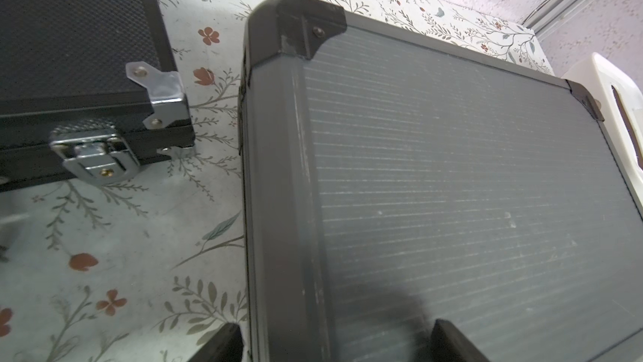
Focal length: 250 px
Query: Robot: what's my move to the slim black case seen at x=80, y=20 in my own frame, on all axes, in cm? Answer in a sentence.
Result: The three-part move needed to put the fingertips on the slim black case seen at x=80, y=20 is 12.6 centimetres to the left, 10.2 centimetres up and 8.1 centimetres forward.
